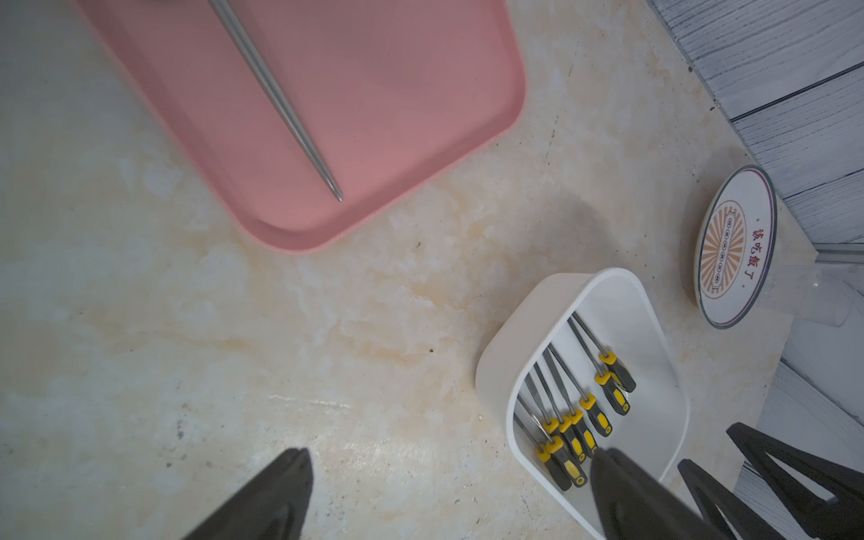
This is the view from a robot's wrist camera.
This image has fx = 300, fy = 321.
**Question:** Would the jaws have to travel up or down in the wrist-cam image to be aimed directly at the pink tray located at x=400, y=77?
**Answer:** Per the wrist feed, pointing the jaws at the pink tray needs a move up.

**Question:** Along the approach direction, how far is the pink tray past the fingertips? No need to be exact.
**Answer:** Ignoring sideways offset, the pink tray is ahead of the fingertips along the gripper's pointing direction by 17 centimetres.

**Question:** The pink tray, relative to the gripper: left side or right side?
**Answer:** To grasp the pink tray, the jaws have to slide left.

